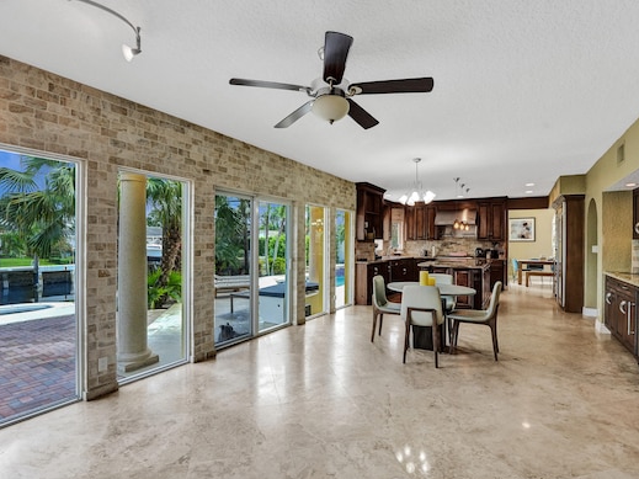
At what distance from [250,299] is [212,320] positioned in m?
0.87

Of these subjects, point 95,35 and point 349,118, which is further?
point 349,118

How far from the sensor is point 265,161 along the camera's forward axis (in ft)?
17.2

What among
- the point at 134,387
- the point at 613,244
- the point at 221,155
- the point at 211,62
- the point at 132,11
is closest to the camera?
the point at 132,11

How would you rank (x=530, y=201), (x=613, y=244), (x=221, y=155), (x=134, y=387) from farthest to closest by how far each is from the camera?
(x=530, y=201) → (x=613, y=244) → (x=221, y=155) → (x=134, y=387)

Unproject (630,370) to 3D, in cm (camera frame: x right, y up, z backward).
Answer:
(321, -135, -399)

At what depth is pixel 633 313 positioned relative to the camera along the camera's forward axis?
4.21 meters

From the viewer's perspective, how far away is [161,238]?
4156 millimetres

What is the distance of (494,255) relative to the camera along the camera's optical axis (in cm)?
1000

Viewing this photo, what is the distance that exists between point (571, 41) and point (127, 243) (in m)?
3.97

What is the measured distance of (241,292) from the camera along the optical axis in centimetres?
513

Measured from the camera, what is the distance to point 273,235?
5661 millimetres

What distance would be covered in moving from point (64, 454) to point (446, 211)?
9.96 meters

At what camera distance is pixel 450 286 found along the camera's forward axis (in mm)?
4929

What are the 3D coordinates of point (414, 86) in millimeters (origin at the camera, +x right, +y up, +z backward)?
(554, 894, -2268)

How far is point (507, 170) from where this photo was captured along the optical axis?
6503mm

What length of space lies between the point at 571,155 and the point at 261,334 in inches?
197

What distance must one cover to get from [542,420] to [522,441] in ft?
1.40

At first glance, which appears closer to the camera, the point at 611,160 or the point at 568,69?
the point at 568,69

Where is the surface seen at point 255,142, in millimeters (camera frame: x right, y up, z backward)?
(-807, 1218, -4819)

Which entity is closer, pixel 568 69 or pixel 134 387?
pixel 568 69

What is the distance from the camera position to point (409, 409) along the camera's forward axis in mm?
3033

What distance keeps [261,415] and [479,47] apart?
299 centimetres
